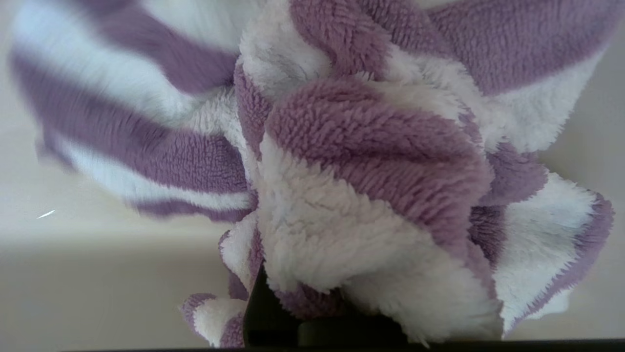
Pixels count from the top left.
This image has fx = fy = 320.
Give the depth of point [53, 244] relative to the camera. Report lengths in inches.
7.1 in

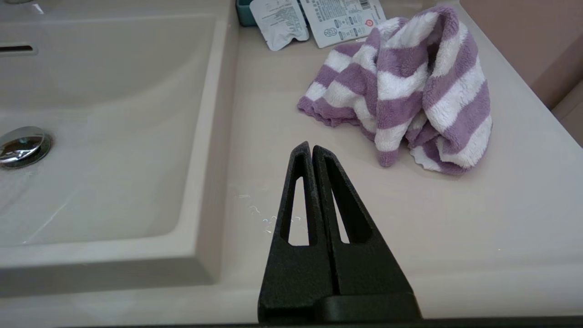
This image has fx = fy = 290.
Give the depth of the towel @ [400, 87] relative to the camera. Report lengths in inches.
10.4 in

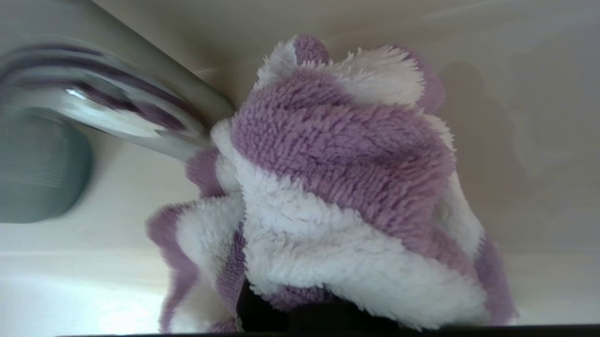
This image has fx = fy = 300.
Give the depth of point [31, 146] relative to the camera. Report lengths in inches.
6.8 in

